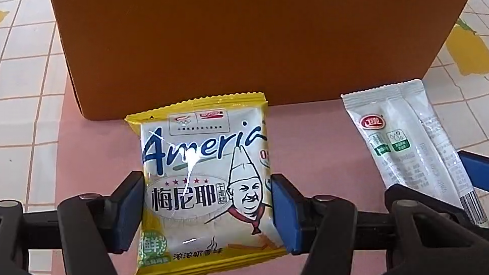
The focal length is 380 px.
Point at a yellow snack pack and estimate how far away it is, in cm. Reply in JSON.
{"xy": [208, 212], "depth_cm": 13.2}
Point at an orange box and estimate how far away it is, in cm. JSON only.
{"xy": [152, 43], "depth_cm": 22.3}
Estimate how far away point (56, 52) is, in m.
0.31
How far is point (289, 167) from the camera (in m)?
0.25
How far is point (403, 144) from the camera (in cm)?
19.9
